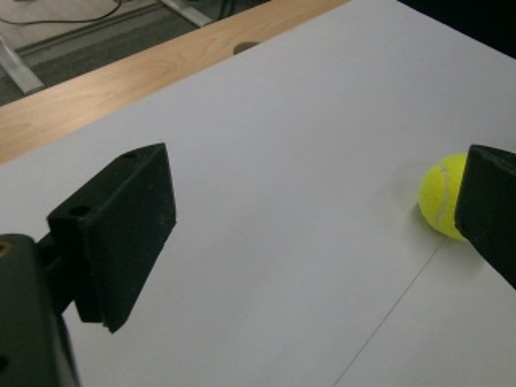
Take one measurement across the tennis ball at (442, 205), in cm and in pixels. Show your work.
Physical size ~ 5.7 cm
Endpoints: (442, 158), (442, 233)
Apparent size = 233 - 158 = 75 px
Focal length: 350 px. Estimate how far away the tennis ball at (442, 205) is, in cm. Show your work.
Depth = focal length * physical size / apparent size = 350 * 5.7 / 75 = 26.6 cm
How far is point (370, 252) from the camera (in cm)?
27.2
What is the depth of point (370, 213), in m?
0.293
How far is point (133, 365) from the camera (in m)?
0.206
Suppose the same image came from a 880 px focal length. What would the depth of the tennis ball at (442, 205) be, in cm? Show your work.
Depth = focal length * physical size / apparent size = 880 * 5.7 / 75 = 66.9 cm
